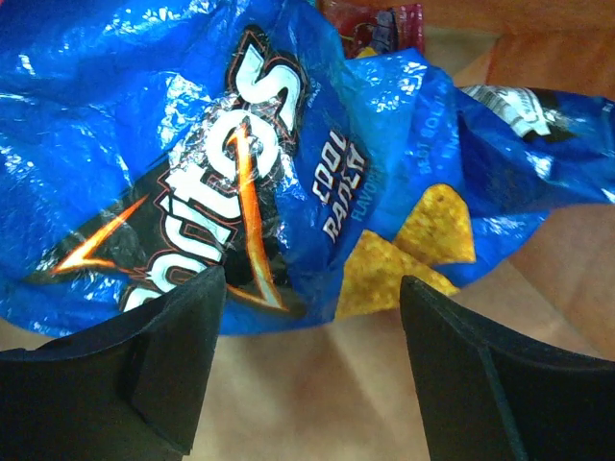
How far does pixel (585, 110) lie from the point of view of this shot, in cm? Its depth is about 11.2cm.
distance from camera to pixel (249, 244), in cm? It's roughly 13.3cm from the lens.
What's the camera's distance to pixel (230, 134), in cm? I'd estimate 12.3cm.
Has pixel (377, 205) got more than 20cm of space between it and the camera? no
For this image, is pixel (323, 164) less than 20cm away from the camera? yes
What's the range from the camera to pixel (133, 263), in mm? Estimated at 150mm.
